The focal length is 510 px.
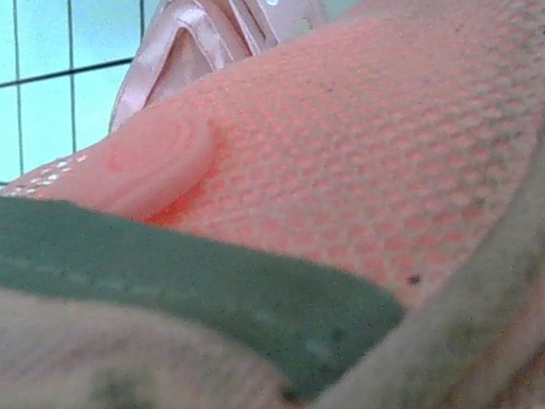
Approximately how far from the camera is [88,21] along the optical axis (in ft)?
1.375

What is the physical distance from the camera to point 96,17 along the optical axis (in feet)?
1.346

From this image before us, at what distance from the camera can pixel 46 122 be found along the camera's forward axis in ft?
1.561

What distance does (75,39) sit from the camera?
0.433 meters

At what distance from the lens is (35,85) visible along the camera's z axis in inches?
19.08

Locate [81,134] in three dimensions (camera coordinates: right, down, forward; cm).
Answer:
(-16.1, -5.9, 44.0)

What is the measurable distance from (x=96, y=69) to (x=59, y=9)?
3.15 inches

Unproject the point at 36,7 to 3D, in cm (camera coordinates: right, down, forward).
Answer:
(-21.4, -18.0, 47.2)

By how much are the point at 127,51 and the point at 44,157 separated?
0.157 m

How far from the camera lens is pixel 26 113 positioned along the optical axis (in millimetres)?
500

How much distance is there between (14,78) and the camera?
0.510 meters

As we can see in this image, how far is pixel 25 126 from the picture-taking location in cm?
50.4

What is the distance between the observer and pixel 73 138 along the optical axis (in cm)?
44.8

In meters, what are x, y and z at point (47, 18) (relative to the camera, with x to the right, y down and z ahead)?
(-0.200, -0.165, 0.462)
